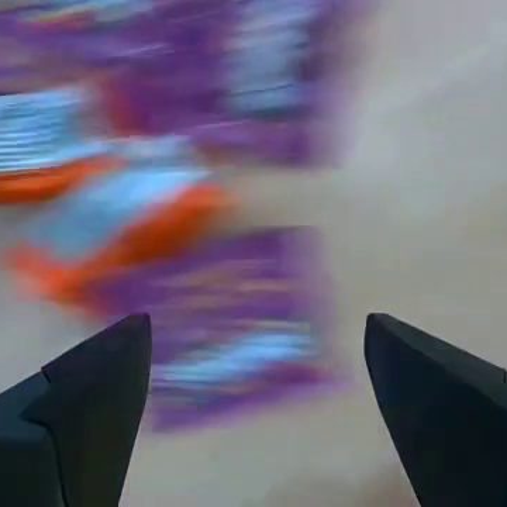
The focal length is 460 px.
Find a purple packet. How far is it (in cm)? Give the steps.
Pixel: (228, 324)
Edge pixels: (197, 247), (245, 406)
Apparent size = √((245 - 197)² + (406 - 247)²) = 166 px
True size ≈ 7.2 cm
Distance from the camera = focal length × true size / apparent size = 460 × 7.2 / 166 = 20.0 cm
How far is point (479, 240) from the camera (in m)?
0.20
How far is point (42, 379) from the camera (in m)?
0.07
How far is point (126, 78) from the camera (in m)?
0.17
